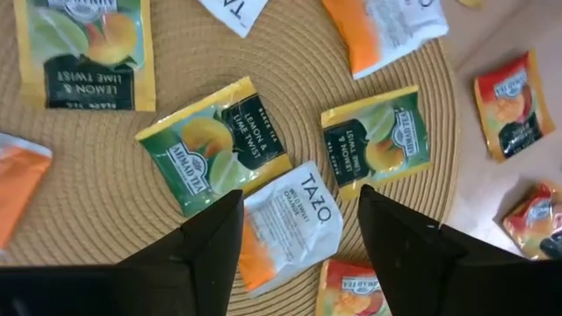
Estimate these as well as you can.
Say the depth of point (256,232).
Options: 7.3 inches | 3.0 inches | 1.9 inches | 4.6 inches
7.3 inches
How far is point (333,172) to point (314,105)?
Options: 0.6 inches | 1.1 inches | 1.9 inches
1.9 inches
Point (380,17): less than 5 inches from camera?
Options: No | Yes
No
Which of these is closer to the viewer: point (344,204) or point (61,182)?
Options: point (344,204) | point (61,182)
point (61,182)
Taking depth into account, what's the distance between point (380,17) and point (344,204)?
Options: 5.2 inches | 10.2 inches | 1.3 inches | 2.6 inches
5.2 inches
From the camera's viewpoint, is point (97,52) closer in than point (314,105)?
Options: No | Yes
Yes
